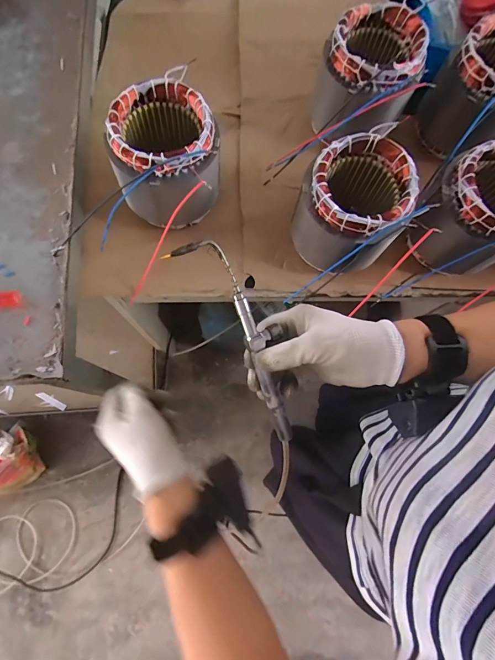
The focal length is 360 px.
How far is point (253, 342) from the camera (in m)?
0.295
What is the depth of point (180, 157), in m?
0.467
